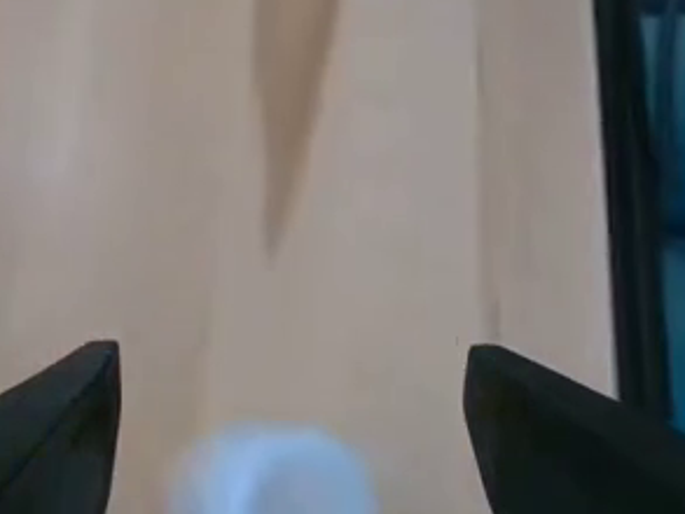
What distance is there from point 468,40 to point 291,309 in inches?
4.78

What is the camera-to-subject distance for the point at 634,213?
28.4cm

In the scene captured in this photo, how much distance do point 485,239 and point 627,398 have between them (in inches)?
2.79

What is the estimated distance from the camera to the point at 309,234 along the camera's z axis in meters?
0.23

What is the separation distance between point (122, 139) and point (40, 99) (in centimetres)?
2.6

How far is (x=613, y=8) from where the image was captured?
0.30 metres

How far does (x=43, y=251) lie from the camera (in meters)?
0.20

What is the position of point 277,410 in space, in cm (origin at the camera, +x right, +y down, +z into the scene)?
(-1.9, 4.4, 21.5)

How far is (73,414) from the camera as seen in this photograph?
0.255ft

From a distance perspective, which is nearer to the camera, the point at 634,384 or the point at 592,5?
the point at 634,384

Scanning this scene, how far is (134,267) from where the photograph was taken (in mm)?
208

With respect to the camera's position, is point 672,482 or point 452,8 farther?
point 452,8

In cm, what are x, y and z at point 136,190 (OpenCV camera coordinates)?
(-6.0, -1.9, 21.3)

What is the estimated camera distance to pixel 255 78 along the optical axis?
0.24 m

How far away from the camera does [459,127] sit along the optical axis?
26.6 centimetres

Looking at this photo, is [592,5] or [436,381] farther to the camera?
[592,5]

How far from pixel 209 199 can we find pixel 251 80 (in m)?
0.04
